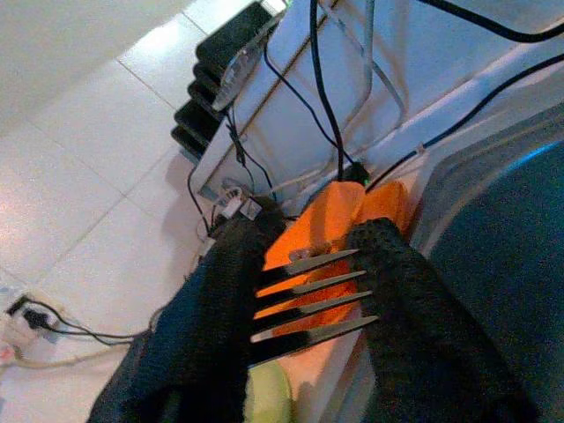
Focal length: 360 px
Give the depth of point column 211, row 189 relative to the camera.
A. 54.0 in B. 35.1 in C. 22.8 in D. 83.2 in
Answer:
B.
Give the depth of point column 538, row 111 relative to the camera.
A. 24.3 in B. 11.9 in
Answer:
B.
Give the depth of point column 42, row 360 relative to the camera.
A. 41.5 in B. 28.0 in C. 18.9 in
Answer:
B.
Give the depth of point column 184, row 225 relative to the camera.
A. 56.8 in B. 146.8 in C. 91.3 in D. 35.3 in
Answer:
D.
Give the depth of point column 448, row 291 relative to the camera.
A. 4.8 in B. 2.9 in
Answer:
B.
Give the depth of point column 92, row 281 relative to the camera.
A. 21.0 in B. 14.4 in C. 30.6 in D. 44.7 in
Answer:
C.
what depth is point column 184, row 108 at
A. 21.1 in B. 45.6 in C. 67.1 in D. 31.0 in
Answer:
D.
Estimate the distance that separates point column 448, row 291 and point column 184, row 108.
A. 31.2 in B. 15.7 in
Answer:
A.
